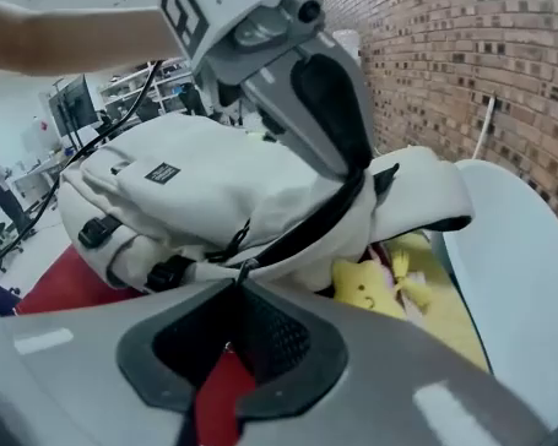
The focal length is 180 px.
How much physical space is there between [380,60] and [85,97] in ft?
10.708

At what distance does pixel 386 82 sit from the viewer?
3.977ft

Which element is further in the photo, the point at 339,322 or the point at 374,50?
the point at 374,50

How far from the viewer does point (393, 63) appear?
3.405 feet

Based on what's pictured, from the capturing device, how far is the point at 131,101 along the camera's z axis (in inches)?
109.73

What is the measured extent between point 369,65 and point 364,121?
77.99 inches

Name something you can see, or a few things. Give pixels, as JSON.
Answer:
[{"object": "backpack", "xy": [200, 183]}]

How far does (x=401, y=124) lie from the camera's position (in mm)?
1236

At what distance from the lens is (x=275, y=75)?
0.095 meters

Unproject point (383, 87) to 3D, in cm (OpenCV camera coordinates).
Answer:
(96.2, -110.0, 128.5)

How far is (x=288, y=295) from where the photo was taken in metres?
0.097

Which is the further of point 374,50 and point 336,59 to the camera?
point 374,50

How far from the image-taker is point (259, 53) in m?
0.086

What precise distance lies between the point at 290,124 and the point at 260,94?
0.027m

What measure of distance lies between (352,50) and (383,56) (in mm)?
277

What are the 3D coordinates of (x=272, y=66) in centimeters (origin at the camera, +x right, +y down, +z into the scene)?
(0.0, -9.7, 9.2)

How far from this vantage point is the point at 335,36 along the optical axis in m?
1.147
